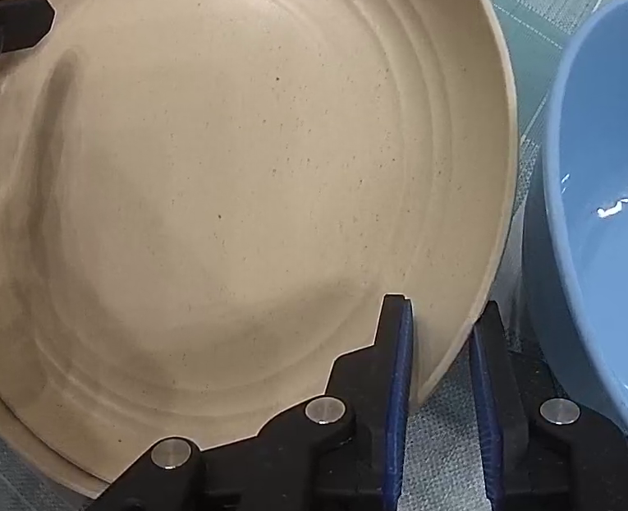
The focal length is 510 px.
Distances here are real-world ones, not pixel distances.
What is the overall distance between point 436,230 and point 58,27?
154mm

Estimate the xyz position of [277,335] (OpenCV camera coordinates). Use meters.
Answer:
(-0.011, 0.023, 0.146)

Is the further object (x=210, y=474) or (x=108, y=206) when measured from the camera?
(x=108, y=206)

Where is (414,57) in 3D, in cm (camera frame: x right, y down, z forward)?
(2.8, -5.7, 13.6)

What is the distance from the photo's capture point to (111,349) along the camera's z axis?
0.148m

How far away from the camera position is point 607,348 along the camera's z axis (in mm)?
163

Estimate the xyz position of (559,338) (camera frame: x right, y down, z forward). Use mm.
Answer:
(51, 19, 97)

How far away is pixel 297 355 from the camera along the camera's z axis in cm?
14.5

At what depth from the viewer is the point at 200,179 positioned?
5.98 inches

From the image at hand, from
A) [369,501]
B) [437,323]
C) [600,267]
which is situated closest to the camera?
[369,501]

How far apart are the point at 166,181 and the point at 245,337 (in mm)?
53

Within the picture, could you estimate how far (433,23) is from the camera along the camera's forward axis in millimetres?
129

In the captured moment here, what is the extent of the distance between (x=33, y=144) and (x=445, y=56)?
5.68 inches

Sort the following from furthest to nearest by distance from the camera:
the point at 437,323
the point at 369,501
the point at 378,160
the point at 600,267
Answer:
the point at 600,267
the point at 378,160
the point at 437,323
the point at 369,501

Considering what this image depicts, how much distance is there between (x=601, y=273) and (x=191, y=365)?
0.487 feet

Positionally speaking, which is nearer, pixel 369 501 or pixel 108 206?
pixel 369 501

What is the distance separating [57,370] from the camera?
143mm

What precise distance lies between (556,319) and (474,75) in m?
0.066

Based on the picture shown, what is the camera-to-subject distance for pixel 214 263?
150mm

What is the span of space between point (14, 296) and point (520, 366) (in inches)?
6.03

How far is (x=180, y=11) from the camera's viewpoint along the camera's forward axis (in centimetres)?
15.4

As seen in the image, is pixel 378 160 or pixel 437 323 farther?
pixel 378 160

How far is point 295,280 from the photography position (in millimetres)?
147
